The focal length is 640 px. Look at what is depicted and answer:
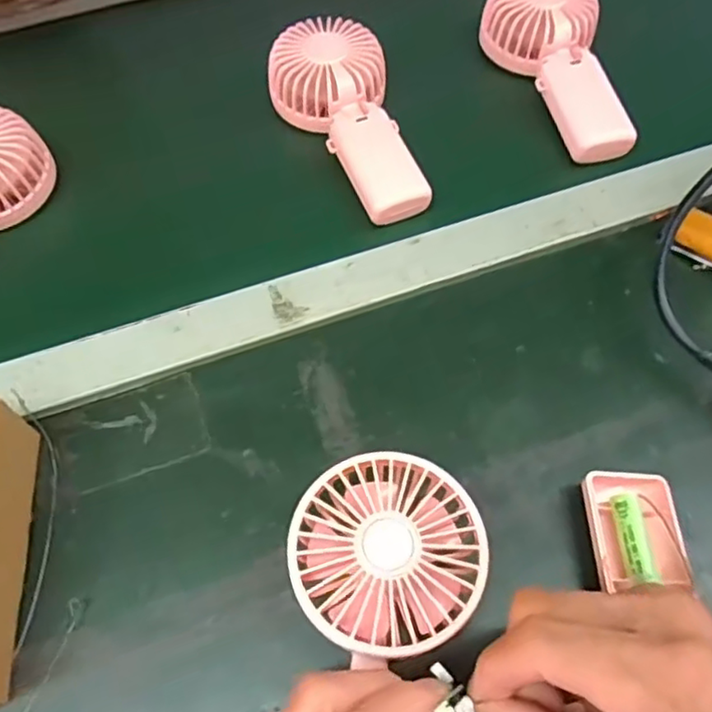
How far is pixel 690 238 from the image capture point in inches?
16.23

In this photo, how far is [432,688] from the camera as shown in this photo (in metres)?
0.234

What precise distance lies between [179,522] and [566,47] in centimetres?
43.2

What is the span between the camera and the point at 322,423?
14.20 inches

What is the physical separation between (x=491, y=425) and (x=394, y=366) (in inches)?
2.53

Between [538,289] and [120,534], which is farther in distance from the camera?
[538,289]

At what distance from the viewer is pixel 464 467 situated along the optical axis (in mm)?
351

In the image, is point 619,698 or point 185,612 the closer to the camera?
point 619,698

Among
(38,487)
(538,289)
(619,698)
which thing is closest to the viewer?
(619,698)

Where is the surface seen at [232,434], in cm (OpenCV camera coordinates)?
(-6.9, 4.4, 35.6)

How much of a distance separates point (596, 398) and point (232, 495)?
0.212 m

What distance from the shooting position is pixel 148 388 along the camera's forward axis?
14.69 inches

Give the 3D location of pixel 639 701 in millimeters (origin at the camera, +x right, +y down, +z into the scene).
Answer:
(85, 103, 194)

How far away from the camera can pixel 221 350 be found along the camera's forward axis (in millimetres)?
386

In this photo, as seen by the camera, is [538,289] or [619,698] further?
[538,289]

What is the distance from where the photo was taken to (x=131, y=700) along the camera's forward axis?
0.965 feet

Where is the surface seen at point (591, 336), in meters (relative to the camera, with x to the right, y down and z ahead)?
(0.142, -0.012, 0.389)

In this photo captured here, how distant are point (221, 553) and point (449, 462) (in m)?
0.130

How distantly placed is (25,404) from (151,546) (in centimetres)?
12.1

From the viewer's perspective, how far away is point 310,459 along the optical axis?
0.351 metres

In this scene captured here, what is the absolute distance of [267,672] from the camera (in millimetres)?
300

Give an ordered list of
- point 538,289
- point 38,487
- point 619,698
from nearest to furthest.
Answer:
1. point 619,698
2. point 38,487
3. point 538,289

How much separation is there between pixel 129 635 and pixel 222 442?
104mm
